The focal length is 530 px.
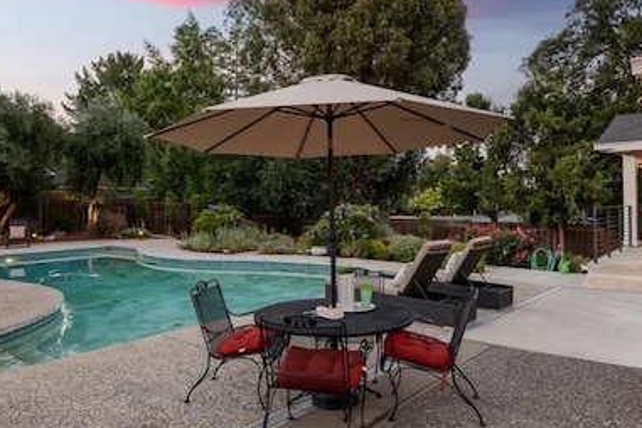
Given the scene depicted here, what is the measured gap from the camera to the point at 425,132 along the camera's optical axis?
498 centimetres

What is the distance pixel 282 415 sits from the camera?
380 cm

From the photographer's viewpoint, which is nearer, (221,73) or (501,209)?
(501,209)

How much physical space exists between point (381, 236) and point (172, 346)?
8976mm

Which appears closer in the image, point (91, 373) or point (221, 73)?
point (91, 373)

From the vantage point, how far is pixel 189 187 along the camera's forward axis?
67.3 feet

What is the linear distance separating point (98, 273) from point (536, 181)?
1211cm

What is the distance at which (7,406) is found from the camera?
3981 millimetres

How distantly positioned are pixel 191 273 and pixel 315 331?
10168mm

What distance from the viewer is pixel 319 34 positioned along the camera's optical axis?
58.2 ft

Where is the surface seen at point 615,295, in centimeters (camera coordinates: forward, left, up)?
(789, -445, -122)

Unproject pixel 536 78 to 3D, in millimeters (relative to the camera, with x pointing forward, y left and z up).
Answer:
(18922, -7867, 4956)

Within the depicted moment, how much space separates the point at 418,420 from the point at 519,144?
46.5 feet

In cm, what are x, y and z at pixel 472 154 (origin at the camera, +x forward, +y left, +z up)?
(1671, -486, 193)

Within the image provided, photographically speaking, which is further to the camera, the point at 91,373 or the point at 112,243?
the point at 112,243

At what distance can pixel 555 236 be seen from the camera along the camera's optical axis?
12349 mm

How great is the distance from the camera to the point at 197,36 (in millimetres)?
22879

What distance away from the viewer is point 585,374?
15.0ft

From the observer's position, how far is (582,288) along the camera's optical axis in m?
8.49

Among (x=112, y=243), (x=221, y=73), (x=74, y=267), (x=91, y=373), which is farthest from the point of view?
(x=221, y=73)

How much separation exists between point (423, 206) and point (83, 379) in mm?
11577

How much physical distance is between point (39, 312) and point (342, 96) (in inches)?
232

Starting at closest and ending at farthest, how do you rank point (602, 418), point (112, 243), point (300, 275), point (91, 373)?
point (602, 418)
point (91, 373)
point (300, 275)
point (112, 243)
